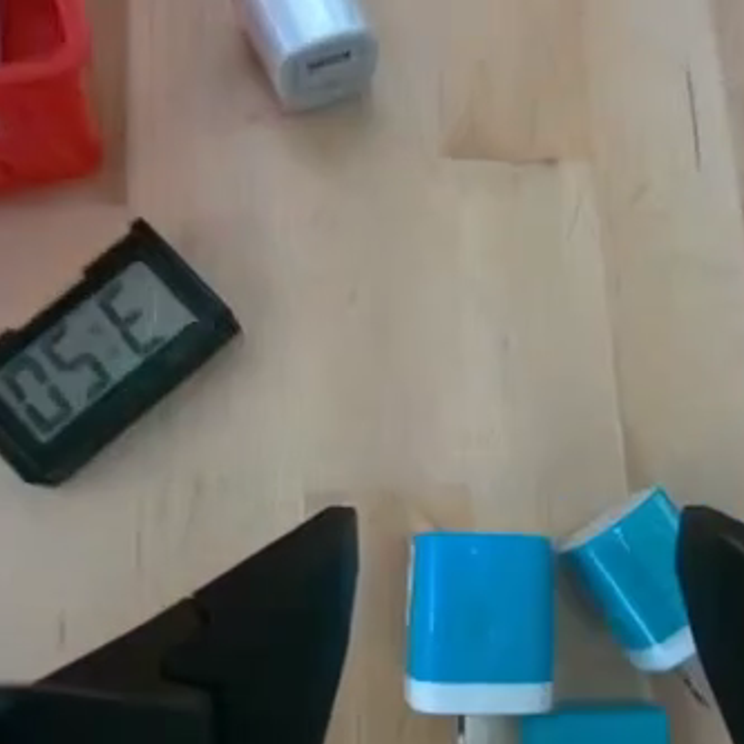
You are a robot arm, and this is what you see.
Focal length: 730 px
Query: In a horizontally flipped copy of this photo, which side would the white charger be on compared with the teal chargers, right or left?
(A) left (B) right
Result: B
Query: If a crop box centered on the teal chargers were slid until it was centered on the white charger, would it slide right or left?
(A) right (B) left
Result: B
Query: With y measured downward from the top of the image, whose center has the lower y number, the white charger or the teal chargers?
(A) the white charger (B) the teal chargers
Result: A
